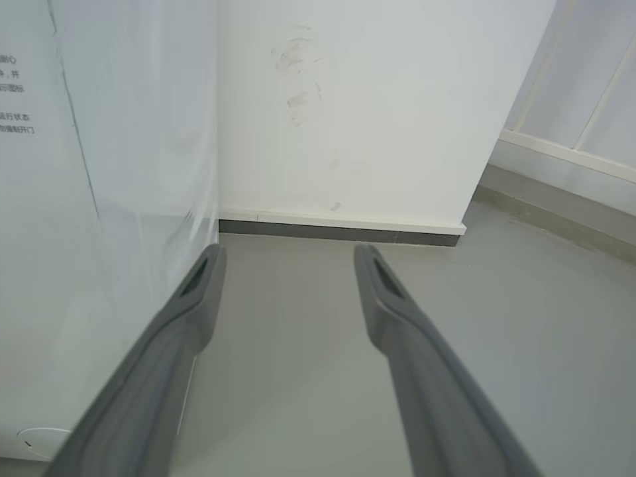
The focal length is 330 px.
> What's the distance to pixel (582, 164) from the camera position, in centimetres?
Pixel (582, 164) sits about 132.6 centimetres away.
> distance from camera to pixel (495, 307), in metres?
Roughly 0.846 metres from the viewpoint.
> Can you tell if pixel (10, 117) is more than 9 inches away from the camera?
No
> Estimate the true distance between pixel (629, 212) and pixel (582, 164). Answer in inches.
Somewhere around 10.4 inches.
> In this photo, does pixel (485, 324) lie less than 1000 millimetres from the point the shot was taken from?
Yes
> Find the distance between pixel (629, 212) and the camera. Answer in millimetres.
Approximately 1331 millimetres.
